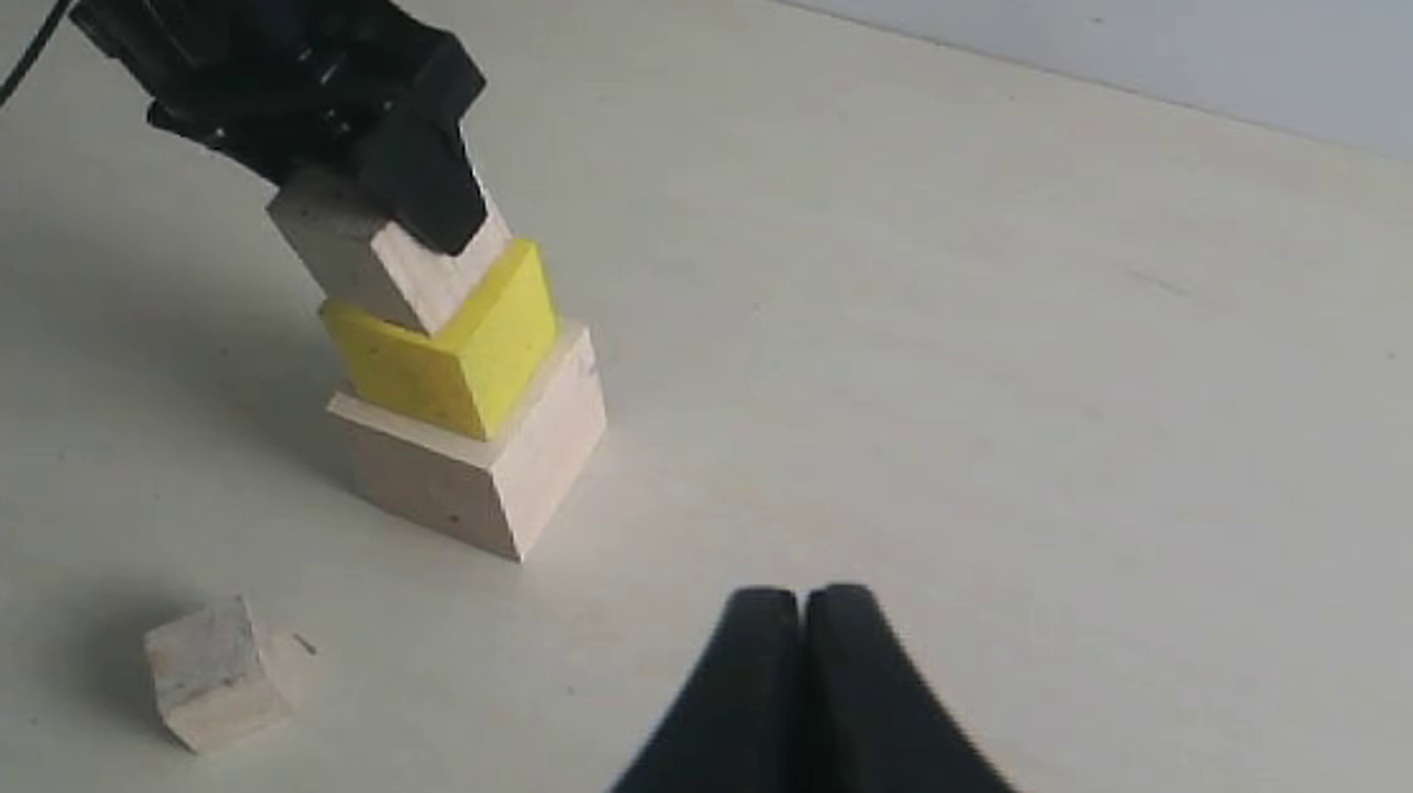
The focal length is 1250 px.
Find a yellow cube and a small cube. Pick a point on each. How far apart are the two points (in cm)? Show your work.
Yellow cube: at (461, 379), depth ≈ 46.9 cm
Small cube: at (222, 697), depth ≈ 48.8 cm
Difference across the image ≈ 15.7 cm
Depth difference = 48.8 - 46.9 = 1.9 cm
Straight-line distance = sqrt(difference across the image^2 + depth difference^2) = sqrt(15.7^2 + 1.9^2) = 15.8 cm
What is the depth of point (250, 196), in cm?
69.7
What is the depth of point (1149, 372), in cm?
62.7
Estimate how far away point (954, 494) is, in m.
0.585
